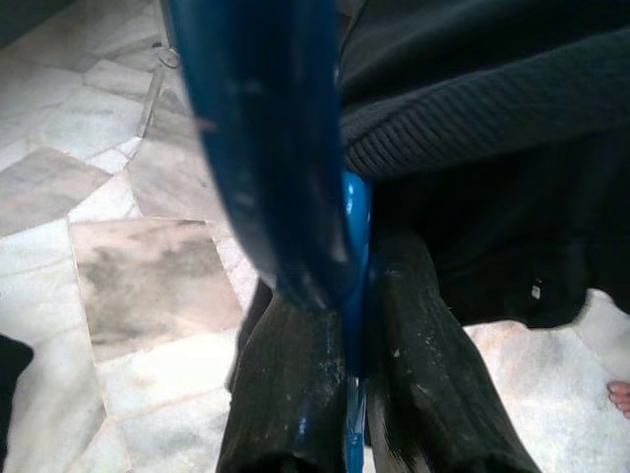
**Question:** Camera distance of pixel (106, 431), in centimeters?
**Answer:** 72.6 cm

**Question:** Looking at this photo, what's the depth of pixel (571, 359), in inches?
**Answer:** 32.6 in

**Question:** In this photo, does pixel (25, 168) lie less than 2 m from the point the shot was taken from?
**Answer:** yes

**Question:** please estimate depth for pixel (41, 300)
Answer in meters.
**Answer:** 0.850 m

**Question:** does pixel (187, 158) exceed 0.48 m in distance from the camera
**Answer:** yes

